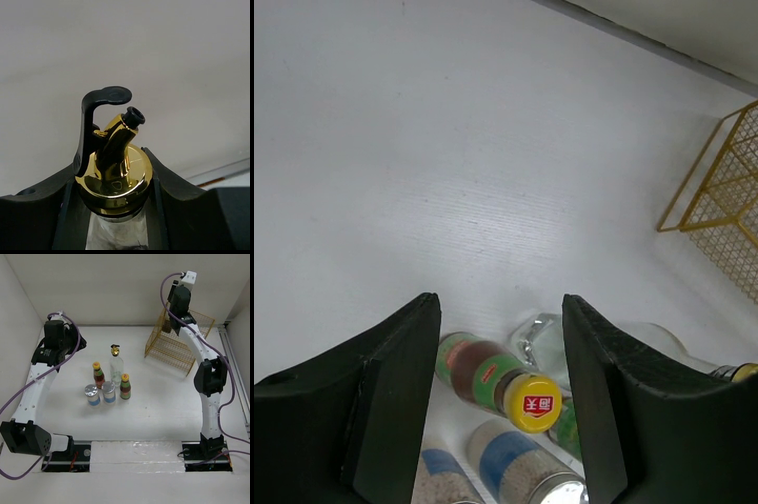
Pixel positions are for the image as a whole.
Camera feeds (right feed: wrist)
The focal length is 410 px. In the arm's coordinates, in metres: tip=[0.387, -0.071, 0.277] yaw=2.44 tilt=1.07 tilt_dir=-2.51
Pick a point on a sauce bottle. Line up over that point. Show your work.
Sauce bottle: at (504, 384)
Going straight down, the gripper lands at: (404, 309)
Offset right in the image ≈ 0.039 m
Offset up in the image ≈ -0.047 m
Image right, in the arm's axes = (cos(yaw), sin(yaw)) = (cos(2.44), sin(2.44)) = (-0.764, 0.645)
Image up, in the arm's axes = (-sin(yaw), cos(yaw)) = (-0.645, -0.764)
Move = offset right * image right + offset up * image up = 0.039 * (-0.764, 0.645) + (-0.047) * (-0.645, -0.764) = (0.001, 0.061) m
Target = tip + move = (0.387, -0.071) + (0.001, 0.061) = (0.388, -0.010) m
Length of the move = sqrt(0.001^2 + 0.061^2) = 0.061 m
Lined up before the move (within 0.02 m)? 0.061 >= 0.02, so no
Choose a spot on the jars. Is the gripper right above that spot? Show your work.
Jars: at (512, 463)
Going straight down, the gripper lands at: (404, 309)
Offset right in the image ≈ 0.075 m
Offset up in the image ≈ -0.123 m
Image right, in the arm's axes = (cos(yaw), sin(yaw)) = (cos(2.44), sin(2.44)) = (-0.764, 0.645)
Image up, in the arm's axes = (-sin(yaw), cos(yaw)) = (-0.645, -0.764)
Move = offset right * image right + offset up * image up = 0.075 * (-0.764, 0.645) + (-0.123) * (-0.645, -0.764) = (0.022, 0.142) m
Target = tip + move = (0.387, -0.071) + (0.022, 0.142) = (0.409, 0.071) m
Length of the move = sqrt(0.022^2 + 0.142^2) = 0.144 m
Lined up (within 0.02 m)? 0.144 >= 0.02, so no
